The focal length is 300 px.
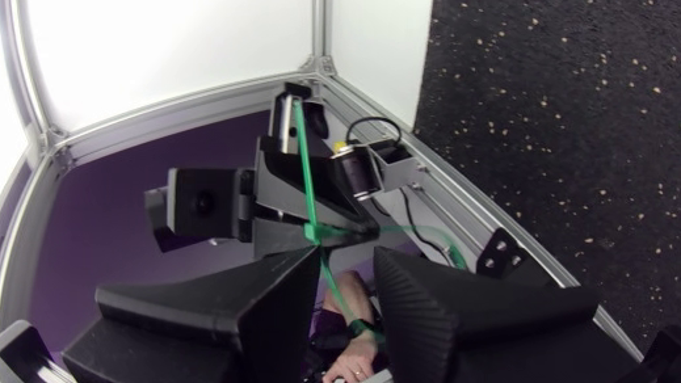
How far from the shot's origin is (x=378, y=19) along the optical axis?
0.483 m

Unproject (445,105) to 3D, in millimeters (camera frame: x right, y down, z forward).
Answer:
(152, -124, 401)

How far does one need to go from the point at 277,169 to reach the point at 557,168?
294 millimetres

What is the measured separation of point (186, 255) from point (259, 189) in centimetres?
153.7

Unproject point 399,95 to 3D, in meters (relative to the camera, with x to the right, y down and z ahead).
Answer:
(0.106, -0.173, 0.511)

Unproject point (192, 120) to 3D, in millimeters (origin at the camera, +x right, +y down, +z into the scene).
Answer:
(-354, -165, 633)

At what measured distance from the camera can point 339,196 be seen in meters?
0.169

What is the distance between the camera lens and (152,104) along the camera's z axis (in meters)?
0.587

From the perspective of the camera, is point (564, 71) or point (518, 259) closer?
point (564, 71)

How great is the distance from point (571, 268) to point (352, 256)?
1280 mm

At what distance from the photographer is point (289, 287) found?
74mm

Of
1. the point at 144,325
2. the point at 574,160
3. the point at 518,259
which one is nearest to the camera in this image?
the point at 144,325

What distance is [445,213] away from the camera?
44.4 cm

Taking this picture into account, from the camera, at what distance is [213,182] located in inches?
7.19

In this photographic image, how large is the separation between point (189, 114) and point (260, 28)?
26.4 centimetres

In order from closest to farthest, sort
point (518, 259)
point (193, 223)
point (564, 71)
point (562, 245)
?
1. point (193, 223)
2. point (564, 71)
3. point (562, 245)
4. point (518, 259)

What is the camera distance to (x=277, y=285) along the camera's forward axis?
66 mm

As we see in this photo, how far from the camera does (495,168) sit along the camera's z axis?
1.164 feet

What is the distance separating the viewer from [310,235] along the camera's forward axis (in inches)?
4.45

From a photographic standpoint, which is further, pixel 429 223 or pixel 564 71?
pixel 429 223

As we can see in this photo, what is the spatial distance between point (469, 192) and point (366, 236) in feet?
1.050

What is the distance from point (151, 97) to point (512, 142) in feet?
2.391

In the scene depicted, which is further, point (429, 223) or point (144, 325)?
point (429, 223)
